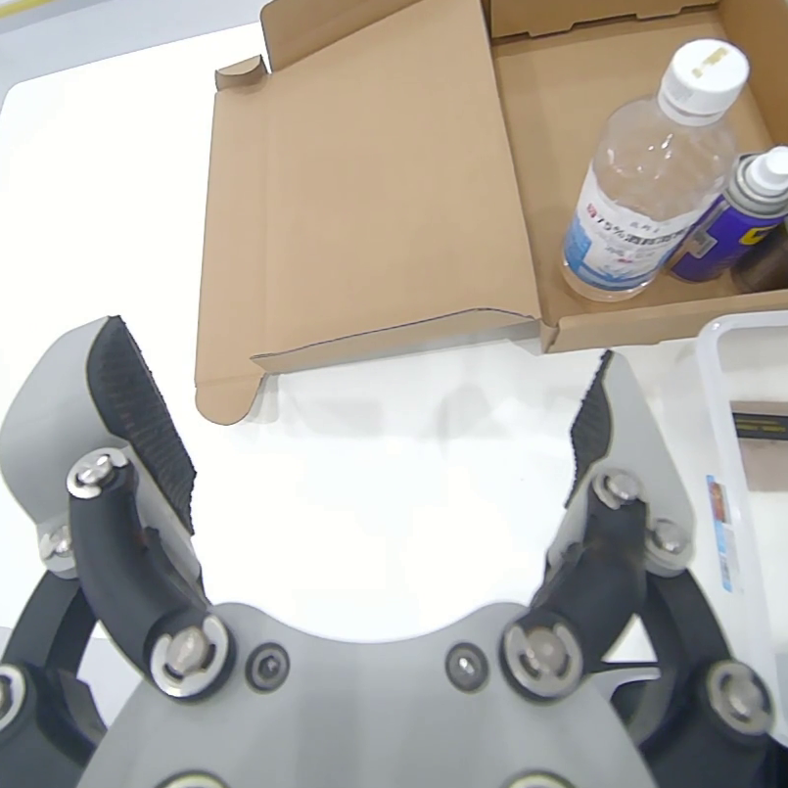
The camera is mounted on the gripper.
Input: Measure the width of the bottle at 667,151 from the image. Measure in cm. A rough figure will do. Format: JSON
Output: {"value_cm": 6}
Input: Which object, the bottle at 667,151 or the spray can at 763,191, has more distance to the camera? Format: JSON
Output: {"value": "spray can"}
